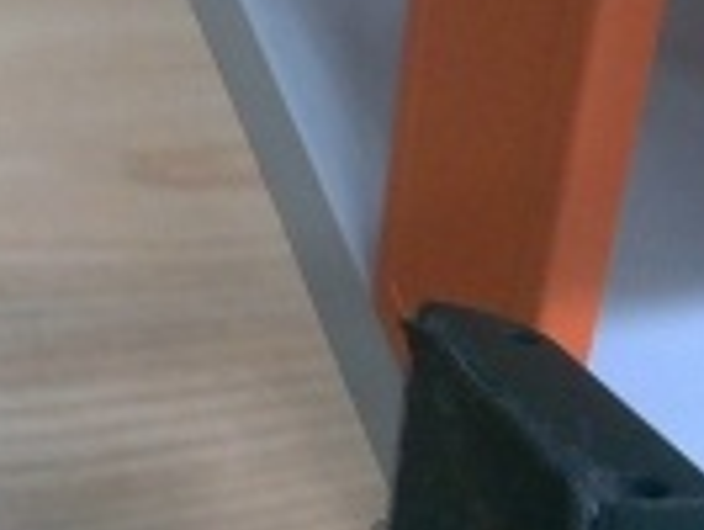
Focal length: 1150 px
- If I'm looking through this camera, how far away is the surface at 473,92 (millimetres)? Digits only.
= 130
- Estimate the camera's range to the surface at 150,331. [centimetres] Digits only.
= 14.9
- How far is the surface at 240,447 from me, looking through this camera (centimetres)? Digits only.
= 14.4
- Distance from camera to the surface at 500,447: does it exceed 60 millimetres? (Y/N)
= Y
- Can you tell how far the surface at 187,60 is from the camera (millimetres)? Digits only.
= 179
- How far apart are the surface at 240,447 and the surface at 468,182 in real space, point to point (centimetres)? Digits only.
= 4.2
